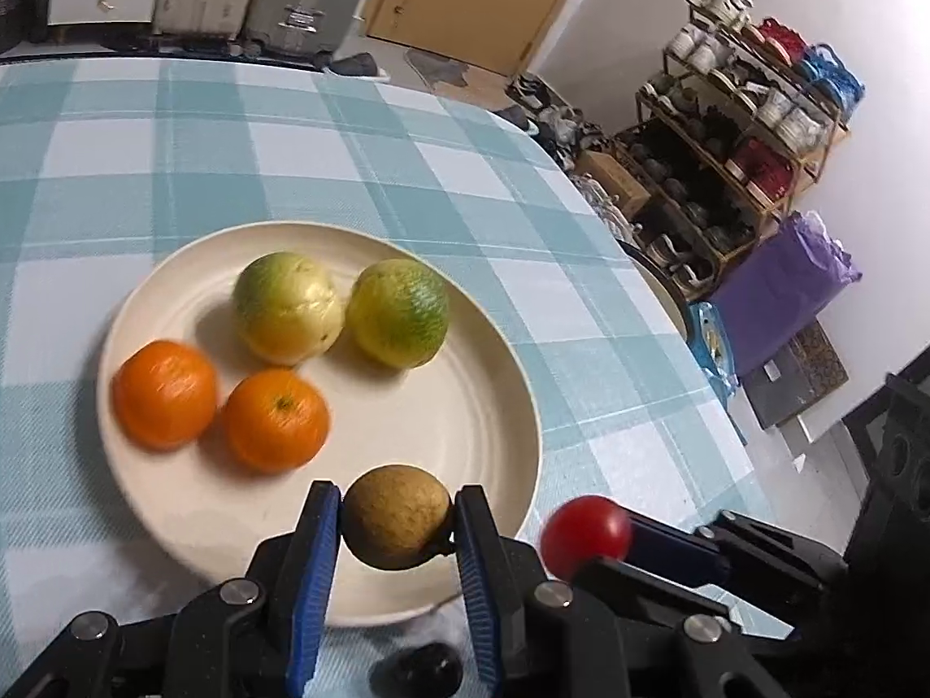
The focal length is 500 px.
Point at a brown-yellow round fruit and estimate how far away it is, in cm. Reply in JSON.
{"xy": [397, 516], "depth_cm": 11.3}
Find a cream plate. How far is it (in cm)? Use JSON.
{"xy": [475, 428], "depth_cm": 25.0}
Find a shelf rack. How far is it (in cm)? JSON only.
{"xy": [736, 127], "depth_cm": 123.8}
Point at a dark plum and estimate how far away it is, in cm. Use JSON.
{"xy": [420, 675], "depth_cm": 15.6}
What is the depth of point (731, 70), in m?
1.135
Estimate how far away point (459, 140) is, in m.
0.456
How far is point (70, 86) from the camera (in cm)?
29.4
